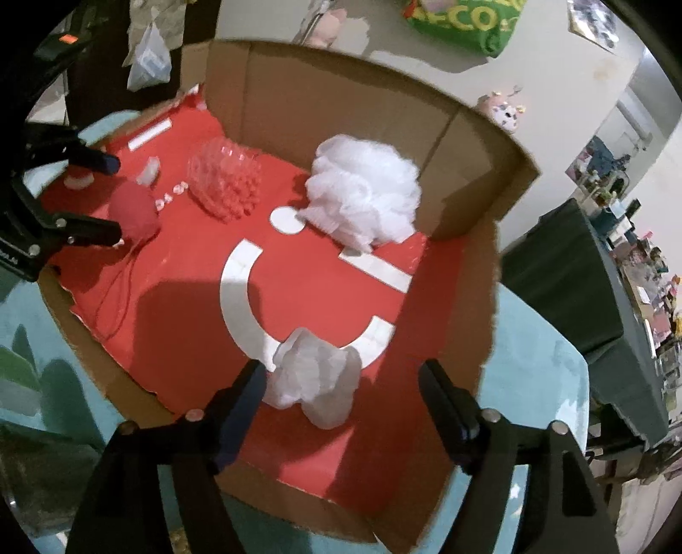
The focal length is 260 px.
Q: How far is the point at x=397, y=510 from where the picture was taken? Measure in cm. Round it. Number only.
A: 10
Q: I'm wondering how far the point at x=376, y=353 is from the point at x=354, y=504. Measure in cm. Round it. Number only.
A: 11
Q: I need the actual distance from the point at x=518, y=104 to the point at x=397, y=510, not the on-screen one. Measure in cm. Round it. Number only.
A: 106
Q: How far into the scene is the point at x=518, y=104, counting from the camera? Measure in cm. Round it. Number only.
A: 56
